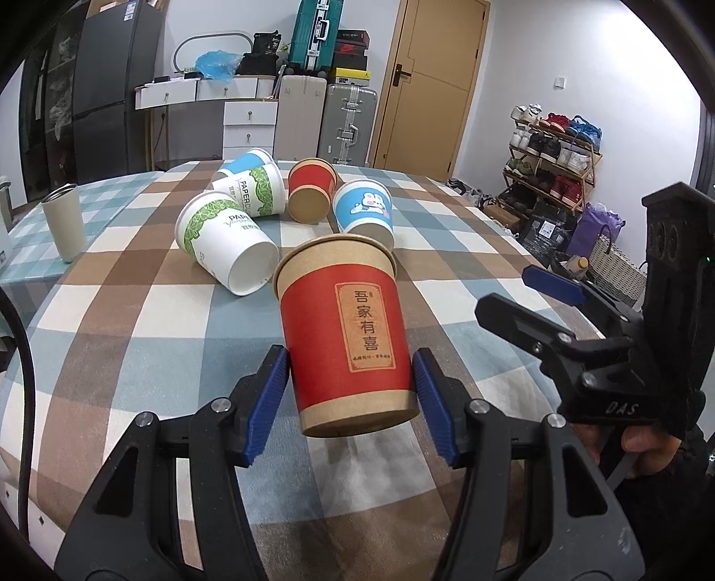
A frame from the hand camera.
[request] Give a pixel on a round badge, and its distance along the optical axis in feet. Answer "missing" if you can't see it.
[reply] missing
